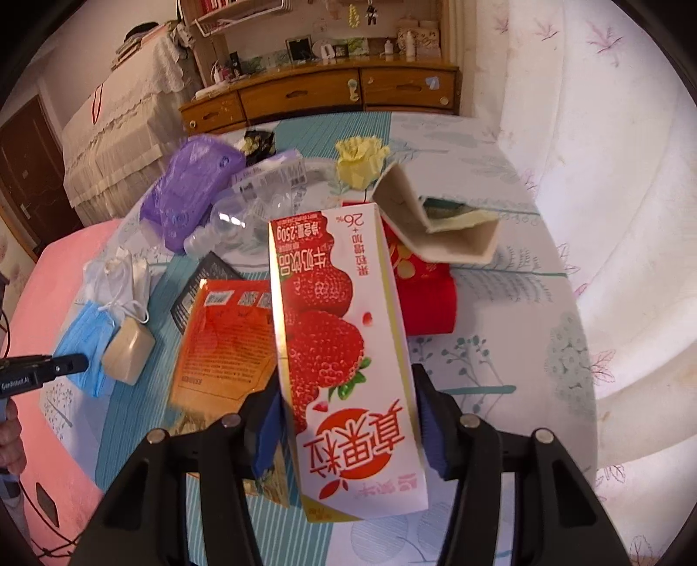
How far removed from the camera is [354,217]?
0.111 meters

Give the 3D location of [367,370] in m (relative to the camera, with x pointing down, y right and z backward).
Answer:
(0.026, 0.006, -0.095)

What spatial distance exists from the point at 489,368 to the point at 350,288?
0.391 ft

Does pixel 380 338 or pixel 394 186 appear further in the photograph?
pixel 394 186

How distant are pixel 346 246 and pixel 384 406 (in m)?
0.064

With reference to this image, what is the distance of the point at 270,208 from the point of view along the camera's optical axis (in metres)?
0.227

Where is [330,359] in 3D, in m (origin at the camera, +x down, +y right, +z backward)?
(0.022, -0.007, -0.097)

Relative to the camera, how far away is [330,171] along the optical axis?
30.3 centimetres

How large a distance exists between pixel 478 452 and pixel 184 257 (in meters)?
0.306

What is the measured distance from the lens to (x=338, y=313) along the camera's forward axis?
0.101 m

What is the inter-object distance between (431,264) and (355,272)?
0.093 meters

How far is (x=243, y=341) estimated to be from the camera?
157 millimetres

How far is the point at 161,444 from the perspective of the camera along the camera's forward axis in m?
0.057

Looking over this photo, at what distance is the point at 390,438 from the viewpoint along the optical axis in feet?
0.289

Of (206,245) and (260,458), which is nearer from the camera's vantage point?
(260,458)

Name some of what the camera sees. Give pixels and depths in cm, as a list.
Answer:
- strawberry milk carton (344, 348): 9.7 cm
- red packet (426, 296): 15.8 cm
- orange snack bag (227, 335): 16.4 cm

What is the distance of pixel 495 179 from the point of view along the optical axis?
0.271 meters

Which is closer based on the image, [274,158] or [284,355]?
[284,355]
